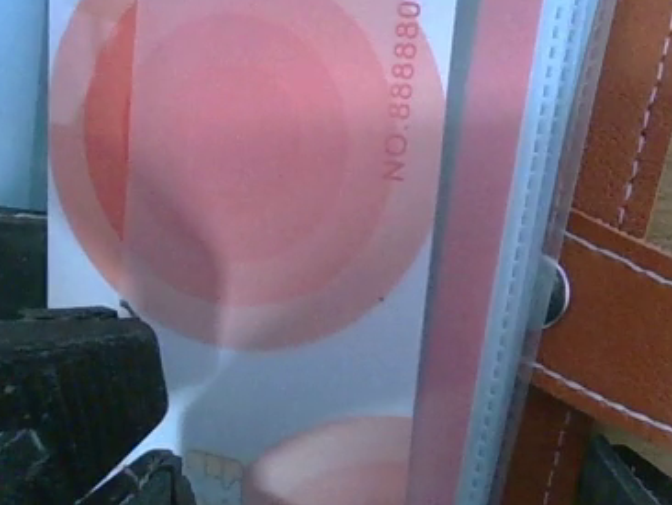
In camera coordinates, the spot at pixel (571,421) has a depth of 4 inches.
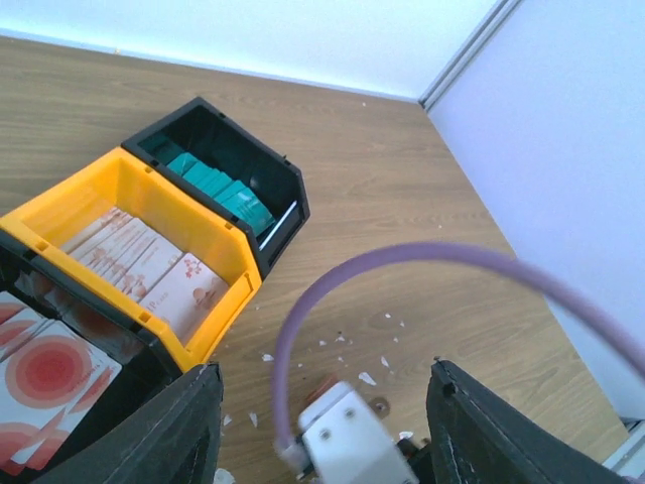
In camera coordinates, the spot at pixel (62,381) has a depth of 12 inches.
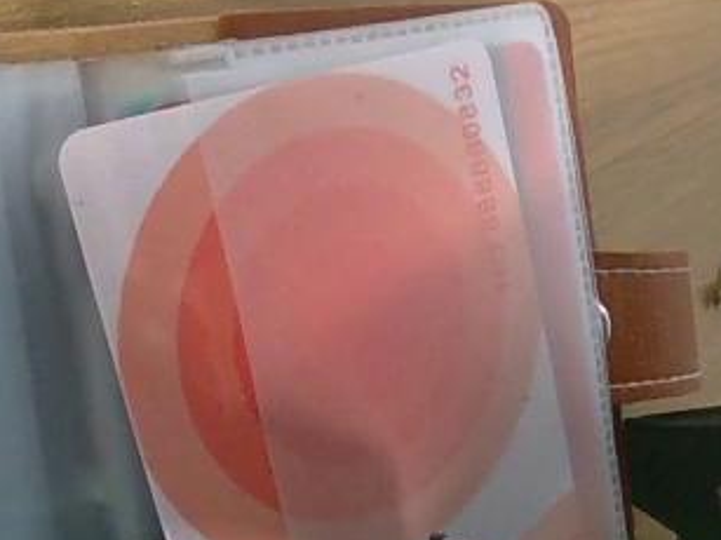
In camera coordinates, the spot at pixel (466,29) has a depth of 4 inches.
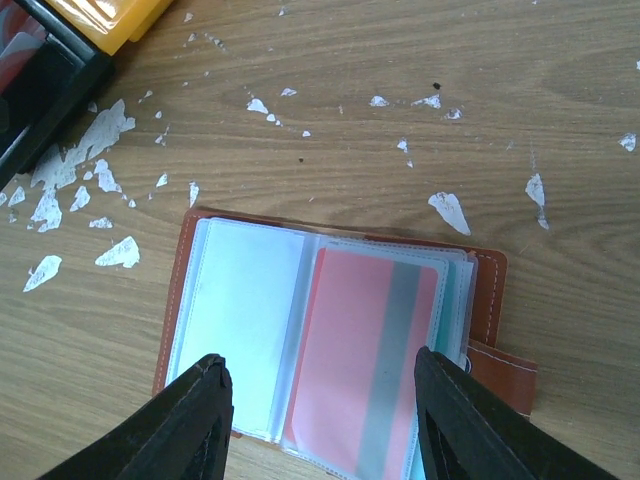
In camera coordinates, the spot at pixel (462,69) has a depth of 7 inches.
